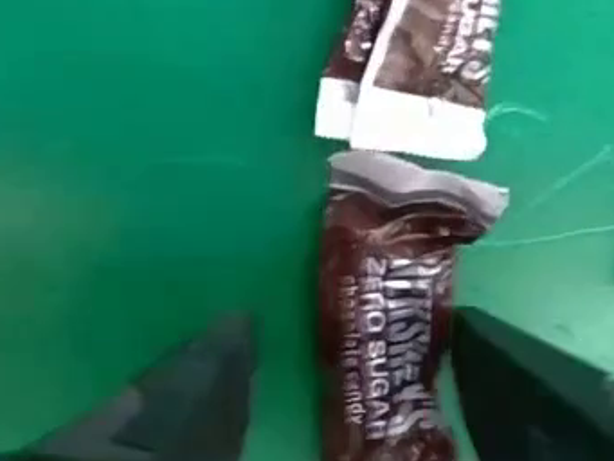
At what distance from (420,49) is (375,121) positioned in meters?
0.013

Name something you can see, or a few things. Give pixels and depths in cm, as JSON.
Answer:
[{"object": "dark-wrapped candy", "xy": [393, 339], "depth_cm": 9.2}]

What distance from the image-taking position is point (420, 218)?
0.296 feet

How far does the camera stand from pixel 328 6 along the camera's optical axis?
91mm

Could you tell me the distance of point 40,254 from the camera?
86mm

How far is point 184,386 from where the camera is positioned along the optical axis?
0.073 metres

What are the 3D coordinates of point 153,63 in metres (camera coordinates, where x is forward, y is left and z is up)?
(0.086, 0.023, 0.025)

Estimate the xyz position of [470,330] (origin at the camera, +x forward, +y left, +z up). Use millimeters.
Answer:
(95, -27, -16)

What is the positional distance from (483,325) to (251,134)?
48mm

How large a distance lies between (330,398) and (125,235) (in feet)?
0.137

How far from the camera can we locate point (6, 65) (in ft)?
0.271

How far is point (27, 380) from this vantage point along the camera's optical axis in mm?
89

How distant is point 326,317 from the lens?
9.4cm

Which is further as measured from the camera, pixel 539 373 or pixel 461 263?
pixel 461 263

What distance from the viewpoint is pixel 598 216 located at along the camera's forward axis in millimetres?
100

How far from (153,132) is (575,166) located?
6.9 centimetres
